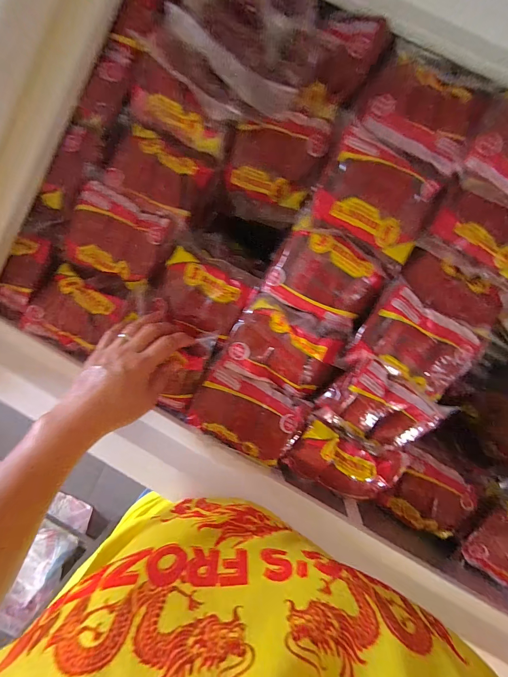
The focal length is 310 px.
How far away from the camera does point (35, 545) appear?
111.3 centimetres

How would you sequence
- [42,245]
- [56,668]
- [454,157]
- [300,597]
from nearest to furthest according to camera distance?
[56,668], [300,597], [454,157], [42,245]

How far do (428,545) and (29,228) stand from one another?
0.675 m

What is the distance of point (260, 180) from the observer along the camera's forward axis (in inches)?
15.18

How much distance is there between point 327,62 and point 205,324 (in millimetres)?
313

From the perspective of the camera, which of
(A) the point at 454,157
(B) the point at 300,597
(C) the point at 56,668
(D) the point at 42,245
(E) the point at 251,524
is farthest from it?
(D) the point at 42,245

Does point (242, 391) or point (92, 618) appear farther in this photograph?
point (242, 391)

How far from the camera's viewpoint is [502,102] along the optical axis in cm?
31.7

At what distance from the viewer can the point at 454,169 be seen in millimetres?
322

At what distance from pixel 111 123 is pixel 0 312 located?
279 millimetres

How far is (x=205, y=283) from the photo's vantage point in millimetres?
380

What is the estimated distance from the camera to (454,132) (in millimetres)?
326

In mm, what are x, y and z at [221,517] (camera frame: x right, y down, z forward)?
(-28, 158, 269)

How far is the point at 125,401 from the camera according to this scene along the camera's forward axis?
30.8 cm

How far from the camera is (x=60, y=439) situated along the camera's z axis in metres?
0.279

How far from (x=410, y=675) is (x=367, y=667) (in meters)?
0.022

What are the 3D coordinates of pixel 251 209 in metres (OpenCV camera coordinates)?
(-0.003, -0.167, 0.397)

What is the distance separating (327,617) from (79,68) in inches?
21.81

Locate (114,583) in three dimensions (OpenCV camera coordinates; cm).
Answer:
(-8.2, 14.4, 17.9)

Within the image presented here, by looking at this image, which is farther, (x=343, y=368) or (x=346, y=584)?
(x=343, y=368)

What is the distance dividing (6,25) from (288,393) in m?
0.478

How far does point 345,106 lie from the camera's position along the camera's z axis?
13.05 inches

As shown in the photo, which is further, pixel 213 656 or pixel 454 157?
pixel 454 157
